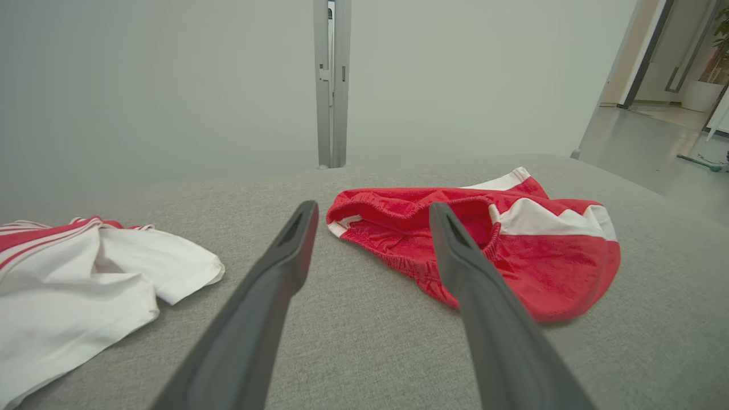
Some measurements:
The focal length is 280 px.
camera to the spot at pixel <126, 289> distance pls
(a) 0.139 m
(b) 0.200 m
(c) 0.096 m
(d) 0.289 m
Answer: b
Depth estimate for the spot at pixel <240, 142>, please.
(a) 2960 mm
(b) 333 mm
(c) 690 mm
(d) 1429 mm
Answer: c
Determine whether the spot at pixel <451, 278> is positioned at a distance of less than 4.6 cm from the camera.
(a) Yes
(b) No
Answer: b
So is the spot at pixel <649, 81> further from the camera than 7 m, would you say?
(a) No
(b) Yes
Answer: a
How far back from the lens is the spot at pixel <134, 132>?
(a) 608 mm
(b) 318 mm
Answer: a
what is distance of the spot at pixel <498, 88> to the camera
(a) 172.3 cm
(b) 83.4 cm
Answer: b
